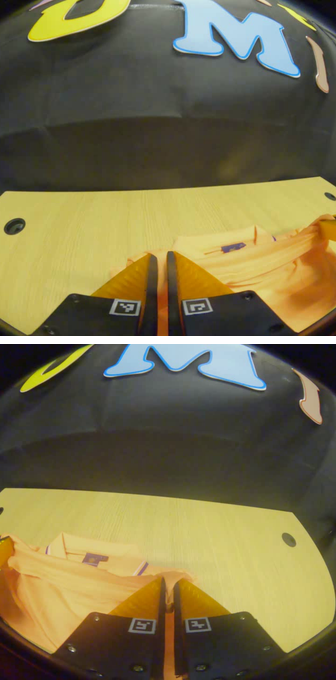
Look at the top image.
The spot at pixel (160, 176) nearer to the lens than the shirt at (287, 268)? nope
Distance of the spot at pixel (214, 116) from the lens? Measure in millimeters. approximately 349 millimeters
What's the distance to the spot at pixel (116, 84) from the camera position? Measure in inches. approximately 11.6 inches
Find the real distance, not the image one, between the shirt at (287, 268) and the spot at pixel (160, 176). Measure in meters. approximately 0.341 meters
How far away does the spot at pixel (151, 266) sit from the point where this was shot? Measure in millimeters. approximately 111 millimeters
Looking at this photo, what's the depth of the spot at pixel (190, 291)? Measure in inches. approximately 3.0 inches
